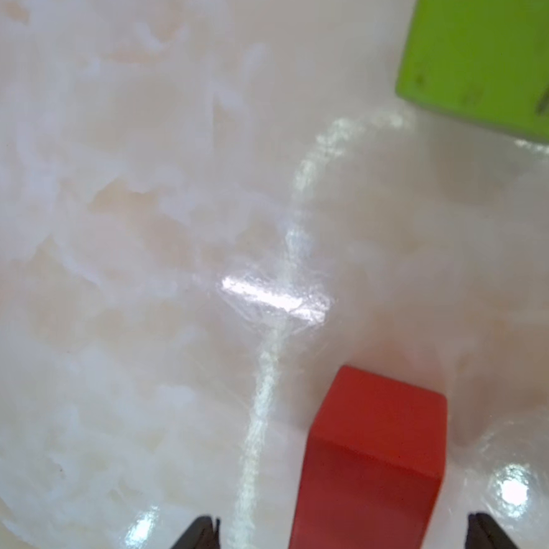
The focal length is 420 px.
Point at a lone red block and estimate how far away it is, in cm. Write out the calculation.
Pixel: (367, 511)
Edge pixels: (297, 496), (425, 535)
Apparent span = √((425 - 297)² + (535 - 496)²) = 134 px
Actual span ≈ 2.9 cm
Distance = focal length · actual span / apparent span = 420 · 2.9 / 134 = 9.1 cm
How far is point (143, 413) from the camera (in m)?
0.14
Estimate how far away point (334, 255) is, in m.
0.11
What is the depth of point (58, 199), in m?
0.12
